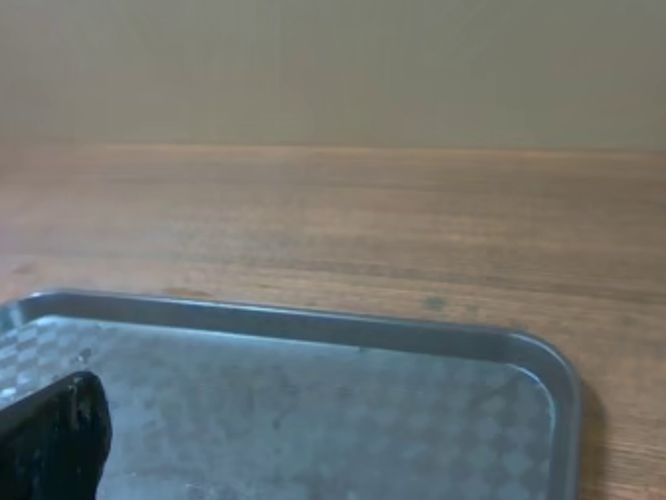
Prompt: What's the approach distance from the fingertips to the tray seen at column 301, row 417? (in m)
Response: 0.186

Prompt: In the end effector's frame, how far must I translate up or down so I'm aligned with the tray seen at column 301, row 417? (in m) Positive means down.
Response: 0.194

